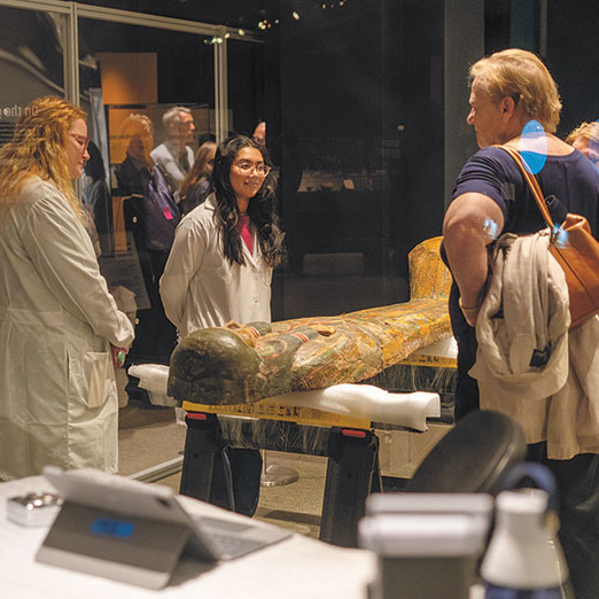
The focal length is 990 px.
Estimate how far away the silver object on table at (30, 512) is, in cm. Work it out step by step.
Opposite edges: (5, 506), (60, 505)
Real span ≈ 10.9 cm
Span in the image = √((60 - 5)² + (506 - 505)²) = 55 px
Depth = focal length × real span / span in the image = 990 × 10.9 / 55 = 196.2 cm
